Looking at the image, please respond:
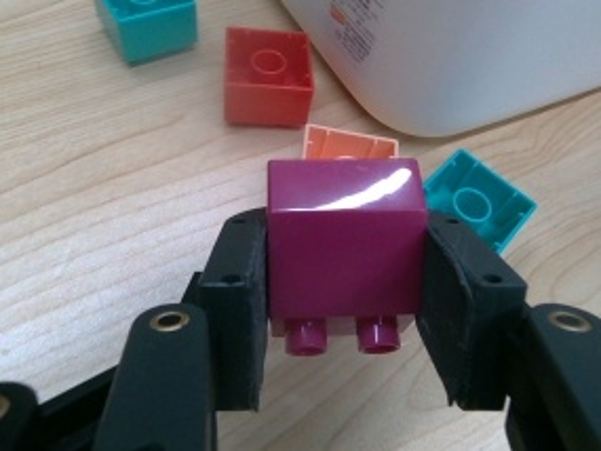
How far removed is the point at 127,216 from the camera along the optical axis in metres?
0.15

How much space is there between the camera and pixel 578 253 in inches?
6.78

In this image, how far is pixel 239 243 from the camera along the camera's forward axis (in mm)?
86

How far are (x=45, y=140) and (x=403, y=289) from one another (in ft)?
0.45

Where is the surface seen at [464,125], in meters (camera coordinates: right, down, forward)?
(0.062, -0.038, 0.172)

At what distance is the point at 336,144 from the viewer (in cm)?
15.3

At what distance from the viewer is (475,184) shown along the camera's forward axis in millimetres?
159

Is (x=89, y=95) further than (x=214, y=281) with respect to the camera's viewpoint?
Yes

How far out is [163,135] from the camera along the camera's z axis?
0.17m

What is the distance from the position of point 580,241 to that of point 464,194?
60mm

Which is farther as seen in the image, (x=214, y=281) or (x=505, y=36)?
(x=505, y=36)

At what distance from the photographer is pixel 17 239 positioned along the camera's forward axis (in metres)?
0.14

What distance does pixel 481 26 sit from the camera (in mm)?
130

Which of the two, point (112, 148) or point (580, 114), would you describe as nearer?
point (112, 148)

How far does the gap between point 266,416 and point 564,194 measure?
0.479 ft

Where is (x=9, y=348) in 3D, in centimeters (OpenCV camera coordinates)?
(-8.1, 3.4, 12.6)

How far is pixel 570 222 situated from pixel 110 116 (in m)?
0.18
